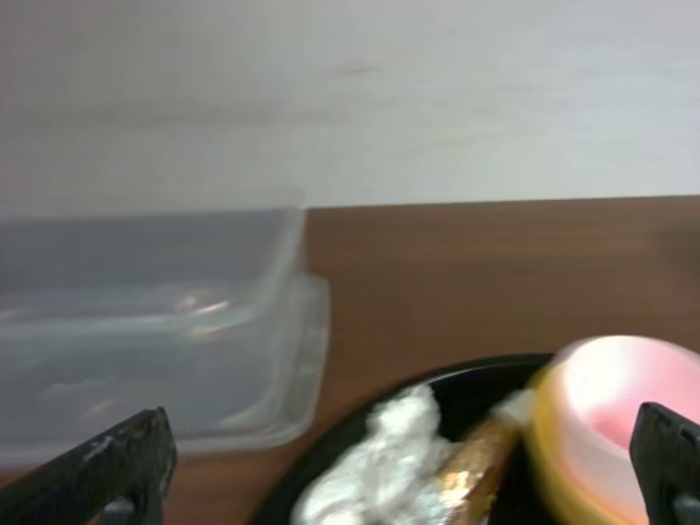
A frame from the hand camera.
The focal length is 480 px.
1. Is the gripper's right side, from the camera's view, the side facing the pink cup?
yes
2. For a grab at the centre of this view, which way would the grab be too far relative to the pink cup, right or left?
left
